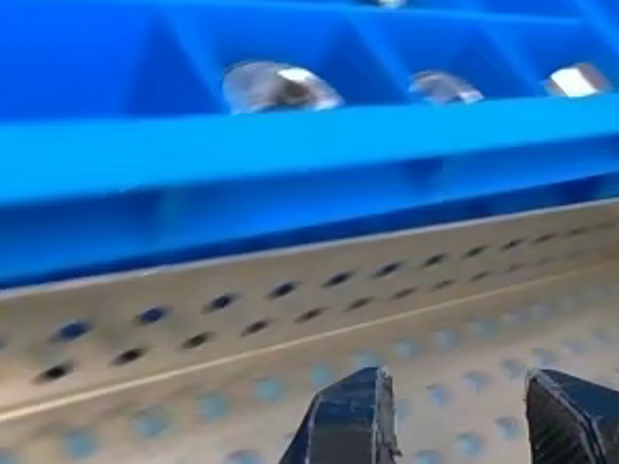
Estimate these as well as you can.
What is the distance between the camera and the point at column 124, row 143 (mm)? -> 128 mm
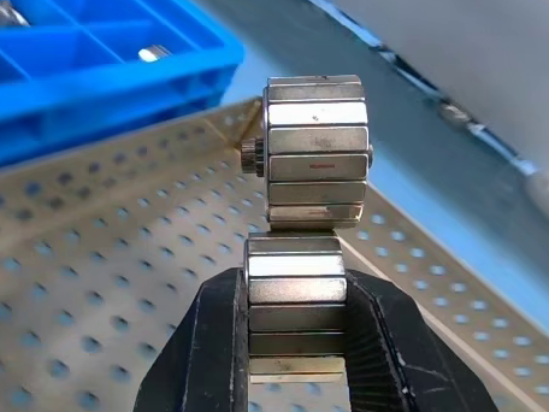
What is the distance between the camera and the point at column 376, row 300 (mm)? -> 83 mm
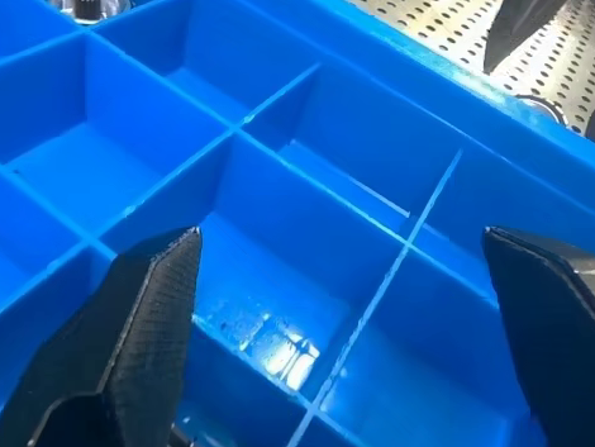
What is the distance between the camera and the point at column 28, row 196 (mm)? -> 107 mm
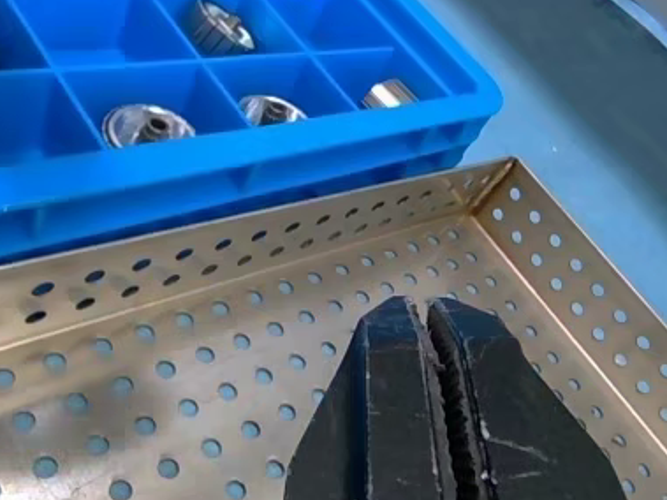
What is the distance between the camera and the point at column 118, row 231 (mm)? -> 204 mm
